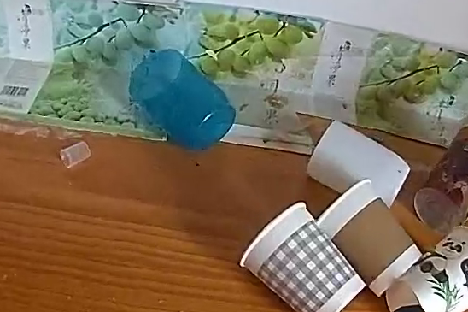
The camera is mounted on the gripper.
<question>Looking at the blue cup near (171,91), how wide is it?</question>
<answer>about 6.8 centimeters</answer>
<question>Give me the longest visible dimension of the blue cup near (171,91).</question>
<answer>about 11.4 centimeters</answer>
<question>need distance the white cup near (347,156) to the blue cup near (171,91)</question>
<answer>about 18.0 centimeters</answer>
